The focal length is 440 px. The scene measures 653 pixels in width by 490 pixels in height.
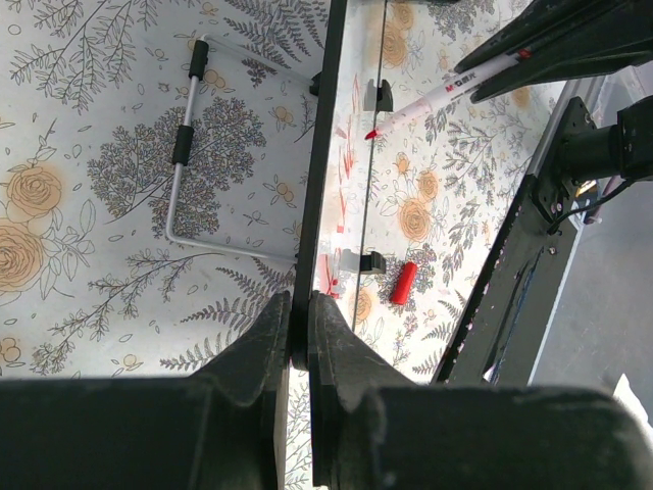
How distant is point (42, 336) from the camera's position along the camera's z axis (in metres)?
0.241

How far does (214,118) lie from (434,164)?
0.233 m

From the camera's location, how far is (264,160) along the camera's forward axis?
33.5 centimetres

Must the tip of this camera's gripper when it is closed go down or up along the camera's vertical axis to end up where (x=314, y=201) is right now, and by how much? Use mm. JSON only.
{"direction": "up", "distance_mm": 34}

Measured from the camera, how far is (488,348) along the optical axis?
0.474m

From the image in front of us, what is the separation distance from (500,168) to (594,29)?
0.350 metres

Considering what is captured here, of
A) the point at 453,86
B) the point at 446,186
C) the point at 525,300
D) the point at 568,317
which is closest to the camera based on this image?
the point at 453,86

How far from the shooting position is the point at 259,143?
334 millimetres

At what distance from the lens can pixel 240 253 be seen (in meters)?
0.316

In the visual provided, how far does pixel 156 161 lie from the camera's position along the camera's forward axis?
28.7cm

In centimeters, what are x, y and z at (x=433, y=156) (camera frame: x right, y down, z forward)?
(10.7, -8.9, 44.8)

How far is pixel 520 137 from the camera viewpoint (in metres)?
0.548

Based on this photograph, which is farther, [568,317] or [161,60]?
[568,317]

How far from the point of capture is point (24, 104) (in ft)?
0.808

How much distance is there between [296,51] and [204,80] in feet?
0.293

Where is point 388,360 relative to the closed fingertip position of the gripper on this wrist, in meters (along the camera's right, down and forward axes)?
(0.062, 0.083, 0.243)

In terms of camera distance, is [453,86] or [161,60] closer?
[453,86]

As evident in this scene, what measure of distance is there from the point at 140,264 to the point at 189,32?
0.168 meters

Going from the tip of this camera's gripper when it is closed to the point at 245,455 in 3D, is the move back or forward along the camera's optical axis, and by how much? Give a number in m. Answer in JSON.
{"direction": "back", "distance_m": 0.098}

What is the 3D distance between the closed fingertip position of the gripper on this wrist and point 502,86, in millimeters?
147

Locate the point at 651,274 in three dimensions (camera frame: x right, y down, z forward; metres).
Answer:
(0.543, 0.049, 0.744)

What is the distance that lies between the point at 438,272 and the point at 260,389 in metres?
0.390

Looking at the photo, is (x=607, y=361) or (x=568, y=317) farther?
(x=607, y=361)

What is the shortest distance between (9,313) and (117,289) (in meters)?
0.057

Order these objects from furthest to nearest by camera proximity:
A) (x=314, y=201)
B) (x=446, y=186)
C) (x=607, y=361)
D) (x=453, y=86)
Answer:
(x=607, y=361), (x=446, y=186), (x=453, y=86), (x=314, y=201)

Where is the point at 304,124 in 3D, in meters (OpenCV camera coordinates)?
(-0.018, -0.099, 0.359)

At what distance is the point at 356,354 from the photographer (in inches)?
3.53
